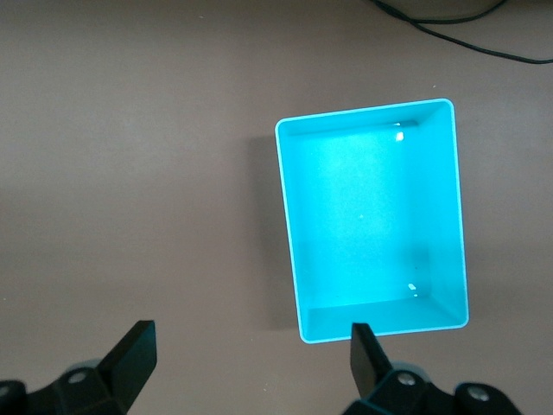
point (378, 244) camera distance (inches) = 22.1
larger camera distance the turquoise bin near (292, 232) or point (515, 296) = point (515, 296)
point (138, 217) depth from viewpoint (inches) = 22.7
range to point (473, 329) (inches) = 22.5
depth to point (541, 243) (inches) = 21.8
